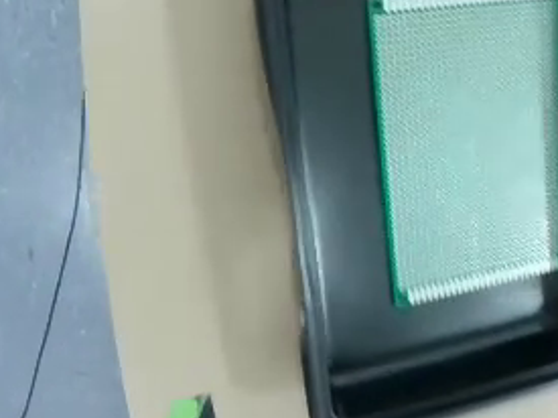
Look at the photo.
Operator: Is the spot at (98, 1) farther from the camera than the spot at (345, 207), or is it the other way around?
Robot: spot at (345, 207)
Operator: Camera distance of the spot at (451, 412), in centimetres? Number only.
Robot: 27.1
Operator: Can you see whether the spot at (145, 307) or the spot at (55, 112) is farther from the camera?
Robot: spot at (55, 112)
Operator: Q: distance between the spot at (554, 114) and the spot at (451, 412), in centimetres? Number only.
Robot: 12.5
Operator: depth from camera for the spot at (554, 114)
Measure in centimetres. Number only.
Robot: 27.2
